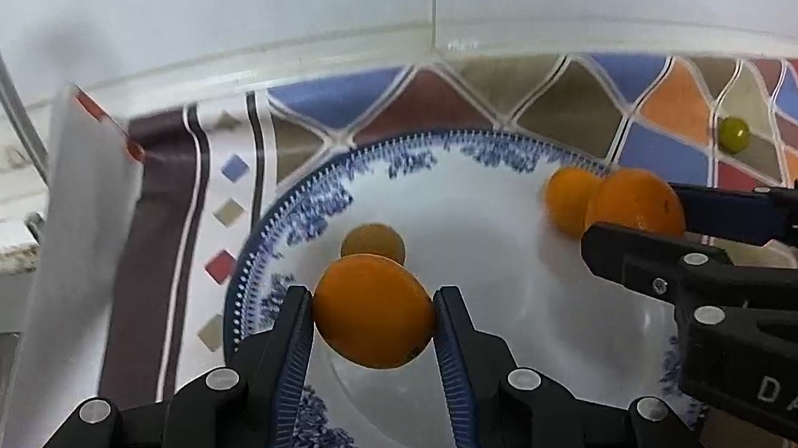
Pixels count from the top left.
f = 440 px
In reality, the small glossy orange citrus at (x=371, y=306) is 0.033 m wide.
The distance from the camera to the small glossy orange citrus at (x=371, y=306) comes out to 0.105 m.
